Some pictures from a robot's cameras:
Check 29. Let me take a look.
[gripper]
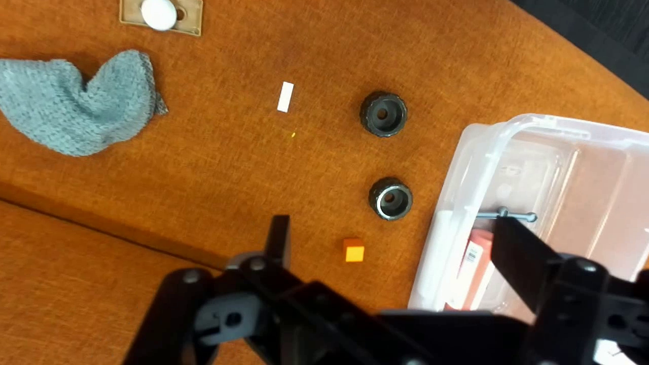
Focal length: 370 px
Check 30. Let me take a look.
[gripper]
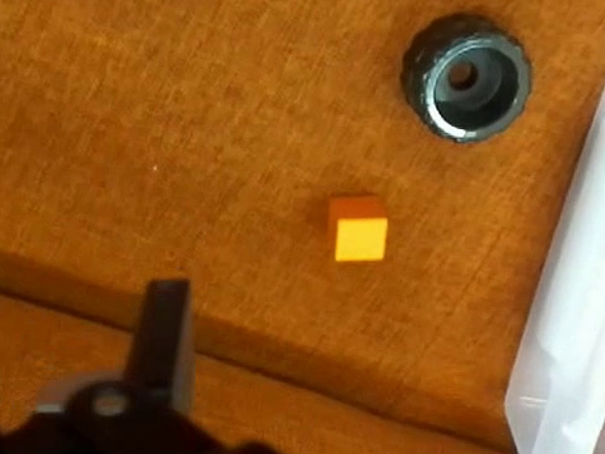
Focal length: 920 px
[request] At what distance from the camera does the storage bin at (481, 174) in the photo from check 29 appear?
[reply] 427 millimeters, roughly.
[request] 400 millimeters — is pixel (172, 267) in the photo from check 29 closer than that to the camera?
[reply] No.
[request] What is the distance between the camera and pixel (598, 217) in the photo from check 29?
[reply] 550 millimeters.
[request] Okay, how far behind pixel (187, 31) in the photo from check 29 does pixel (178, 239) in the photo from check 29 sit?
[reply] About 81 millimeters.
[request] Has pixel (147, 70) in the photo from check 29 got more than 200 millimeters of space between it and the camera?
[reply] Yes.
